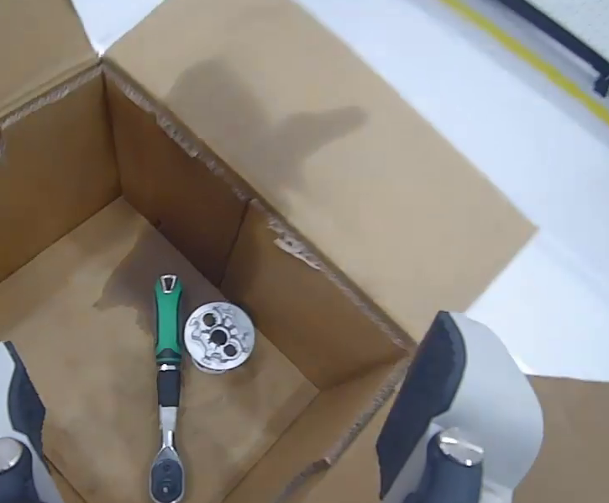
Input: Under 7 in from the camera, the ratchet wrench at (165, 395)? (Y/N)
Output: N
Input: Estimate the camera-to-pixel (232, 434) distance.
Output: That's 13.3 in.
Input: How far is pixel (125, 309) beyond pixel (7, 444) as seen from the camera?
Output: Around 11.2 in, I think.
